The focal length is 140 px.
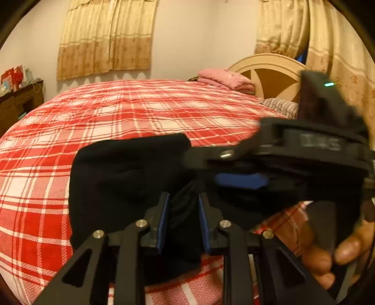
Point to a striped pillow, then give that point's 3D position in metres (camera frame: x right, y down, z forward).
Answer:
[281,105], at (0.720, -0.400, 0.813)

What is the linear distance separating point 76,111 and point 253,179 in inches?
21.30

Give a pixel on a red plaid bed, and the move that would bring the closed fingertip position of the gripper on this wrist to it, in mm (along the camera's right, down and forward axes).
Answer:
(140, 110), offset (-129, -188, 277)

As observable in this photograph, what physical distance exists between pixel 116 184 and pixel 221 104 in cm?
62.0

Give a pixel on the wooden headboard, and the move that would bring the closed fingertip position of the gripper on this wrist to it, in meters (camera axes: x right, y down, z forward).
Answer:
[269,77], offset (0.894, -0.887, 0.971)

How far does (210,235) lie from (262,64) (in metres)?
1.725

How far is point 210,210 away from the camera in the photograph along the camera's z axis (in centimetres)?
9.4

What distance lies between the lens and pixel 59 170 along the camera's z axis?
0.540 feet

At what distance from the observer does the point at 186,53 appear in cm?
189.6

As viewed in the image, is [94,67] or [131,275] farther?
[94,67]

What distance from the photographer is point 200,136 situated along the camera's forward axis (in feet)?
1.010

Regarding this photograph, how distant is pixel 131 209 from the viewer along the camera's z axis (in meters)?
0.118

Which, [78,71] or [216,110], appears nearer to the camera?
[216,110]

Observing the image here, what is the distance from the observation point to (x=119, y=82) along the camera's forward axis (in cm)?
104.5

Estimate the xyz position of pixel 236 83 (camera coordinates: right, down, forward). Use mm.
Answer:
(510, -731, 1152)

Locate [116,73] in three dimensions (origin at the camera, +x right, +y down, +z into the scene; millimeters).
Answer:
(-1014, -1323, 1734)

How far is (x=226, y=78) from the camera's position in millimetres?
1199

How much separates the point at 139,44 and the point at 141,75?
0.526 m

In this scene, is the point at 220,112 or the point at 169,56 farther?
the point at 169,56

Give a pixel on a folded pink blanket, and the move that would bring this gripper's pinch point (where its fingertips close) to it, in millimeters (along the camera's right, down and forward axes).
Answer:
(225, 78), offset (415, -842, 1079)

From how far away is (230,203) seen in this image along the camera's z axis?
0.162m
